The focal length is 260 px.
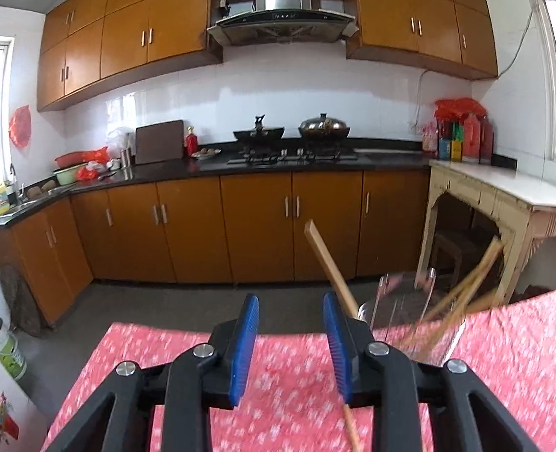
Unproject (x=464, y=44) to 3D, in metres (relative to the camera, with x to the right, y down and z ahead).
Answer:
(1.205, -1.226, 1.088)

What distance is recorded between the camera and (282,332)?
3.921ft

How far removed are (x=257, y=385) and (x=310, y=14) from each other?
156.2 cm

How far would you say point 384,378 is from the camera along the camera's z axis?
0.06 metres

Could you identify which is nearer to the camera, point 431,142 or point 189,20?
point 189,20

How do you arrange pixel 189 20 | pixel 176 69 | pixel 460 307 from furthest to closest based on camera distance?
pixel 176 69, pixel 189 20, pixel 460 307

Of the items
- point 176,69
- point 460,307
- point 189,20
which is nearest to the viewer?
point 460,307

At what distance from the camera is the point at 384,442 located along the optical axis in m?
0.04

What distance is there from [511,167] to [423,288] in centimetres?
171.6

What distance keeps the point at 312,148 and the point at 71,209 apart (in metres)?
1.64

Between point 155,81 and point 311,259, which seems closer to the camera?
point 311,259

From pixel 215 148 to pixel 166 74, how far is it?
71.2cm

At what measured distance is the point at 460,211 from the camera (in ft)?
4.29

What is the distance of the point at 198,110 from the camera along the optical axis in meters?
1.68

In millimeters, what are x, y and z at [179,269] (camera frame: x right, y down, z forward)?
(-610, 265, 1525)

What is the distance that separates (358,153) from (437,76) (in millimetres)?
995

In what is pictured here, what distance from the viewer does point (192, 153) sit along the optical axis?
66.79 inches

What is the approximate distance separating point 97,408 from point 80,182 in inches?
81.49

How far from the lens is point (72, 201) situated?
1361 millimetres

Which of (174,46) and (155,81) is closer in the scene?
(174,46)

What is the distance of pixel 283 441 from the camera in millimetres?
238

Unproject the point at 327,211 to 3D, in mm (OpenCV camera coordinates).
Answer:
(255, -76, 1358)

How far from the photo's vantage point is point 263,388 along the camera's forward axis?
31.9cm
